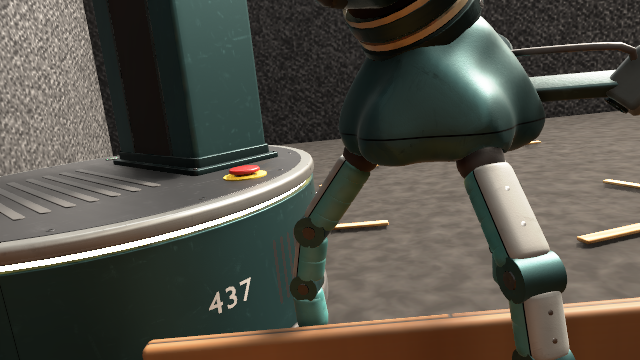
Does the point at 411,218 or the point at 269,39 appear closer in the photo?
the point at 411,218

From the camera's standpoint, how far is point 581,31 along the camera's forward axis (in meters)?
2.558

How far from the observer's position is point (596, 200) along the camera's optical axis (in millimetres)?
1108

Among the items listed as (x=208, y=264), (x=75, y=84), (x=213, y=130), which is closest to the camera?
(x=208, y=264)

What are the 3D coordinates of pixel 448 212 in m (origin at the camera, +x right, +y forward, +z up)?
(0.309, 1.135, -0.078)

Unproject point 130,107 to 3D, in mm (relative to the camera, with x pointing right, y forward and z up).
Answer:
(-266, 663, 102)

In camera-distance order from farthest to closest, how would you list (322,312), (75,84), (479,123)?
1. (75,84)
2. (322,312)
3. (479,123)

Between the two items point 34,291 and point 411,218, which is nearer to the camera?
point 34,291

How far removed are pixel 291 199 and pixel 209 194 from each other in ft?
0.304

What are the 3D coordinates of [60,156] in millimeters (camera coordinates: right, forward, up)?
(-1215, 2208, 110)

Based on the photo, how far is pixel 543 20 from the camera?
2.548 meters

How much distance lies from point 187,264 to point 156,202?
73 mm

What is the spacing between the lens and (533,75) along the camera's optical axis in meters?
2.610

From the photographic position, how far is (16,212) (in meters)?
0.451

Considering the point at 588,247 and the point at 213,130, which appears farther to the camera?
the point at 588,247

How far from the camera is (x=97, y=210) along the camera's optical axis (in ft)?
1.411

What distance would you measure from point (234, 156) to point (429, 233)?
552mm

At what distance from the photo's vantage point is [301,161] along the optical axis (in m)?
0.583

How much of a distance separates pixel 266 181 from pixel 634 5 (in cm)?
284.2

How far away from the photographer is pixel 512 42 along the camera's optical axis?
2.574m

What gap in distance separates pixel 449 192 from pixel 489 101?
1159 millimetres

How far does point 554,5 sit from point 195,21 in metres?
2.544

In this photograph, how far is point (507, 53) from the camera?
0.693 feet
